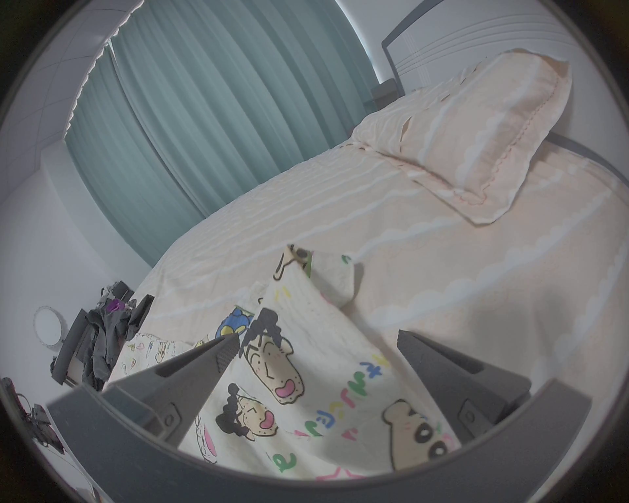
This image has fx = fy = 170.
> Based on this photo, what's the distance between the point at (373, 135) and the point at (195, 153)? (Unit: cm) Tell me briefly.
Around 137.1 centimetres, point to point.
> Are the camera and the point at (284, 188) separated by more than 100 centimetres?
no
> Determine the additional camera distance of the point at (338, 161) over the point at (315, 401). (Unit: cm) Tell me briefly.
Roughly 40.8 centimetres.
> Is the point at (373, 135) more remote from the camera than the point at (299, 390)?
yes
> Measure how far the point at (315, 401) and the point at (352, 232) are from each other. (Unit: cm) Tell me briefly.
Around 17.3 centimetres.
